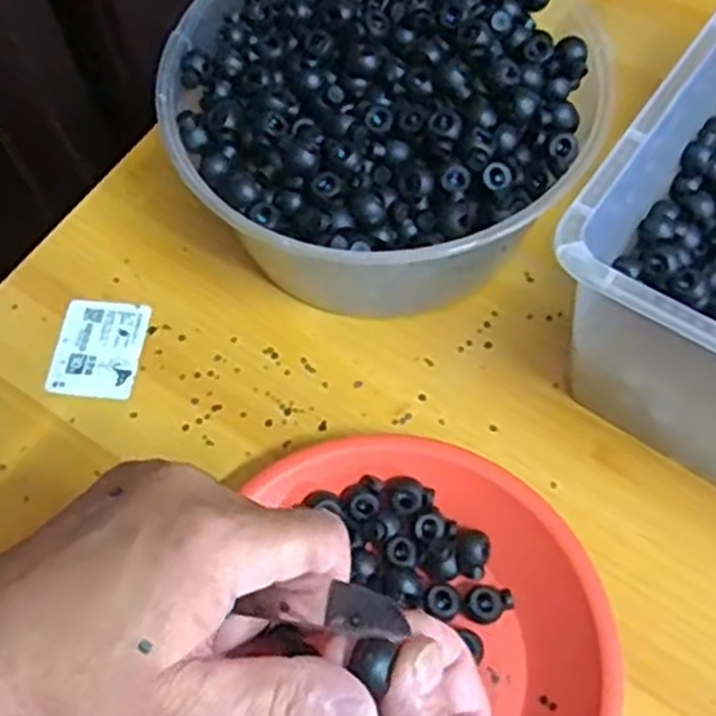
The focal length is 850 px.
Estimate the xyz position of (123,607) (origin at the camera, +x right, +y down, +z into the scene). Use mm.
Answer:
(-72, 77, 259)

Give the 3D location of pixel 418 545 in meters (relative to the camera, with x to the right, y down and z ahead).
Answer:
(0.029, 0.090, 0.411)

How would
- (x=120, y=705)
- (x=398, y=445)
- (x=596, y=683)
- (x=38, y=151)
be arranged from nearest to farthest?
(x=120, y=705) → (x=596, y=683) → (x=398, y=445) → (x=38, y=151)

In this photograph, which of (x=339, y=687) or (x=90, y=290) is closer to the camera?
(x=339, y=687)

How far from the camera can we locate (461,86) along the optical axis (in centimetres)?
42.2

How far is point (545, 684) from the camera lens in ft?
1.271

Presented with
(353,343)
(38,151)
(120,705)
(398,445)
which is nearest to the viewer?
(120,705)

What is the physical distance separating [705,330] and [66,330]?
1.104ft

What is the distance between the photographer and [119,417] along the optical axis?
1.497 ft

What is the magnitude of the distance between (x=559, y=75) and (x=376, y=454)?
215 mm

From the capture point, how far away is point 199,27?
0.456 metres

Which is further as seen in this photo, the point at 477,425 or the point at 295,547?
the point at 477,425

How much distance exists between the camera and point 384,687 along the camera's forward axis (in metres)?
0.280

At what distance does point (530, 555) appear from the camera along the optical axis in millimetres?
404

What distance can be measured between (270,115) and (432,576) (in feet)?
0.791

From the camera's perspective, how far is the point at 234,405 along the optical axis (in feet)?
1.500

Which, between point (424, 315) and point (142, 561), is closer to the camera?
point (142, 561)

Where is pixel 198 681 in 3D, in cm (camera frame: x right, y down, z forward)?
(-4.9, 9.9, 26.0)

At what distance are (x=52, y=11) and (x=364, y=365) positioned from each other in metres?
0.399

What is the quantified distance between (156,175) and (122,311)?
0.097m

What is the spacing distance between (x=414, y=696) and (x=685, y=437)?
20.6 cm

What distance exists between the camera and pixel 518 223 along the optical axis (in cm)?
38.9

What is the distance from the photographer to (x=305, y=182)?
1.383ft
